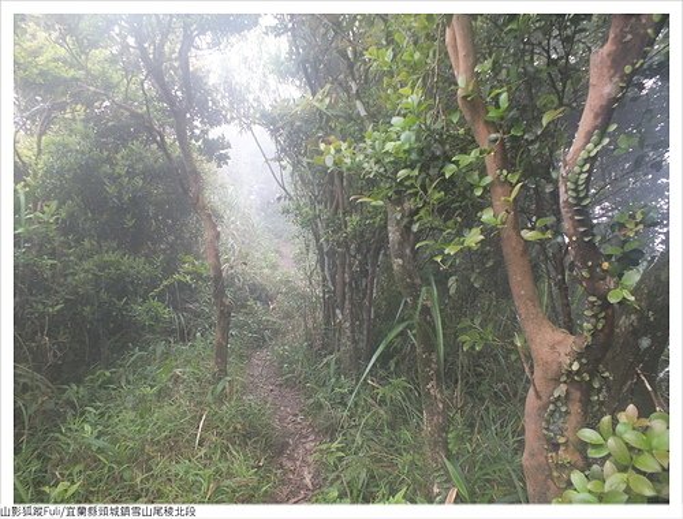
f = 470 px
- What's the distance to the mossy tree trunk at pixel (544, 339) from the camera position?
- About 6 ft.
- Pixel (611, 176) is how far from the camera?
- About 7 ft.
- what depth is pixel (564, 402) at
- About 6 ft.
- Please report the distance between the lens and pixel (552, 137).
- About 6 ft.
- what is distance between pixel (611, 176) and pixel (564, 402)
- About 3 ft.
